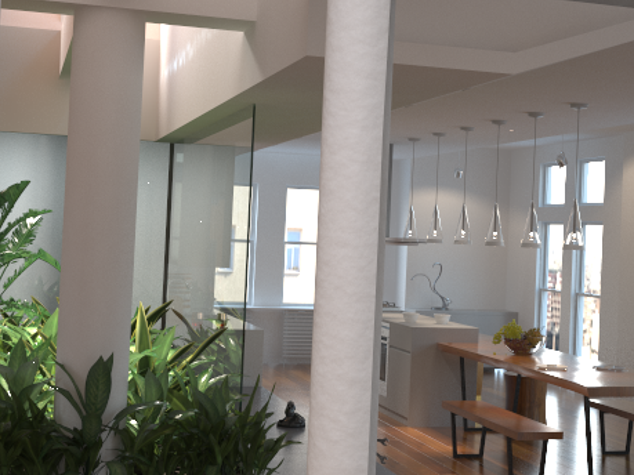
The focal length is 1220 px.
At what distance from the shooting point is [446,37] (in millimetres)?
5067

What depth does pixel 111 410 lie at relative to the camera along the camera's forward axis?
5790mm

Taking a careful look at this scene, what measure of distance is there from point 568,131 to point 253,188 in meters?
5.58

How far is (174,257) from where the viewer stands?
9.66m

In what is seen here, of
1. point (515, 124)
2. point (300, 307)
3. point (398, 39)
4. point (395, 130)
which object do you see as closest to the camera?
point (398, 39)

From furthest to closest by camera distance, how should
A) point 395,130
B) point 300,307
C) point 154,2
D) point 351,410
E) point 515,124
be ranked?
point 300,307 → point 395,130 → point 515,124 → point 154,2 → point 351,410

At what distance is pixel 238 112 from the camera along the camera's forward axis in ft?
23.4

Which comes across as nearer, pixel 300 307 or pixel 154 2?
pixel 154 2

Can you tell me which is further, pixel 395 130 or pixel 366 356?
pixel 395 130

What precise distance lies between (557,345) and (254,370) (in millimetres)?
5128

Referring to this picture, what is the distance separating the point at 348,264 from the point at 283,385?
36.2 feet

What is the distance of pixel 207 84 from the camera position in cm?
734

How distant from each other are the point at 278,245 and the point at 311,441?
13.0m

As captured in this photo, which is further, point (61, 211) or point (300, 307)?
point (300, 307)

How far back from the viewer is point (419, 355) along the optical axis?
10229 millimetres

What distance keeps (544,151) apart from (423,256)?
77.7 inches

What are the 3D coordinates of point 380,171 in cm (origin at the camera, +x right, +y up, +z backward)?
(10, 10, -186)

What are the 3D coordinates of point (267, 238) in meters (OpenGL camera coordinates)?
(-0.59, 0.00, -14.89)

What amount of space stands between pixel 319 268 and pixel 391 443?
302 inches

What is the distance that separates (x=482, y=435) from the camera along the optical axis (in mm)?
8874

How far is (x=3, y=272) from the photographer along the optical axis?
355 inches

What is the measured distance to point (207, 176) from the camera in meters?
8.18

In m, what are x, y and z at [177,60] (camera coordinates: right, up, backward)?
(-0.98, 1.27, -8.84)
